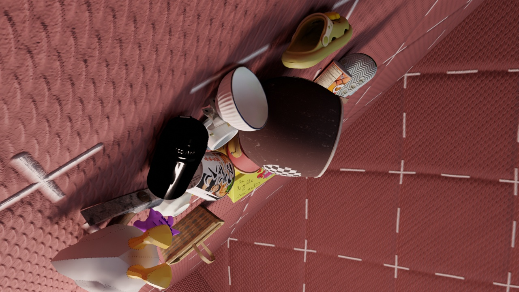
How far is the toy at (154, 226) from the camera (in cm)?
86.6
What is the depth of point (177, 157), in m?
0.662
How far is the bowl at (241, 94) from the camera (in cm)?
68.6
